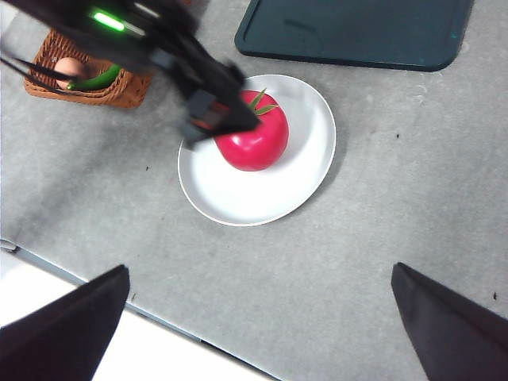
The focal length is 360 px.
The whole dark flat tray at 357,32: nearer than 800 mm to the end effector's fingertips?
yes
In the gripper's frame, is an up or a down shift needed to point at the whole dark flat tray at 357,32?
You'd move up.
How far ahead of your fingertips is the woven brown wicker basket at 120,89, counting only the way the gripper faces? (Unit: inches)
Approx. 13.7 in.
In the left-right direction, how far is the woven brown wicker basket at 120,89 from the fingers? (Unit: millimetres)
About 171 mm left, I think.
